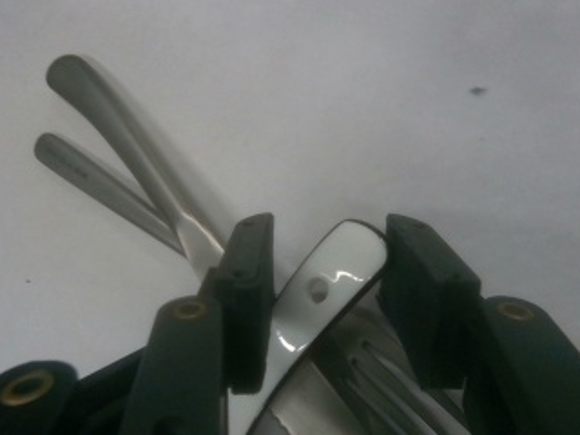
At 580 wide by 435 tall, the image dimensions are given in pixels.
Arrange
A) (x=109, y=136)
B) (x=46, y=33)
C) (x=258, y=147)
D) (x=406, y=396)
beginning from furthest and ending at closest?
(x=46, y=33) > (x=109, y=136) > (x=258, y=147) > (x=406, y=396)

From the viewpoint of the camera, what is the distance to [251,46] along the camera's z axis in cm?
14.1

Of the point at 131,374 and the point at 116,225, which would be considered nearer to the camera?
the point at 131,374

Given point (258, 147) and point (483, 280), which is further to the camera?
point (258, 147)

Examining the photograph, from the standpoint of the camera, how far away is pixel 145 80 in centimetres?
15.6

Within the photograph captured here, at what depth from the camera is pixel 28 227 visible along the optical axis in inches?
6.59

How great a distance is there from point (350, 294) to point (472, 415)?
0.106ft

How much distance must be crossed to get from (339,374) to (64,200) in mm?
133

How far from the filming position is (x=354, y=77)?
12.6 centimetres

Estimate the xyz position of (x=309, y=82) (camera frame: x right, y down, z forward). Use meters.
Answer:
(0.006, -0.045, 0.131)

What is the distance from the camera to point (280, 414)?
0.309ft

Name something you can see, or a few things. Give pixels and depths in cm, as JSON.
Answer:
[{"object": "fork", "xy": [381, 385], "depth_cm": 9.3}, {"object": "white spoon", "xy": [327, 283], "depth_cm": 8.9}]

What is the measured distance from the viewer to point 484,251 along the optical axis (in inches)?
4.18

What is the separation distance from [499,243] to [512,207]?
0.034 ft

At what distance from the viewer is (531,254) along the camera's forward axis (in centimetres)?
10.2

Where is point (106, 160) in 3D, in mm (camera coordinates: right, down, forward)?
(-73, -23, 157)

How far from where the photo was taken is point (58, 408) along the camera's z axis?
0.050 metres

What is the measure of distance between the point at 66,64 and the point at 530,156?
0.178 metres
